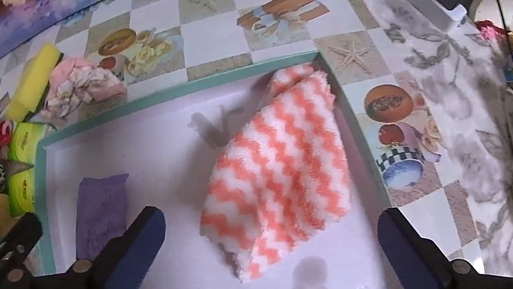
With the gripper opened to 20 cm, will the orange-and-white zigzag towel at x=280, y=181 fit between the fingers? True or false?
true
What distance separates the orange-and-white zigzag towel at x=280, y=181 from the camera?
18.2 cm
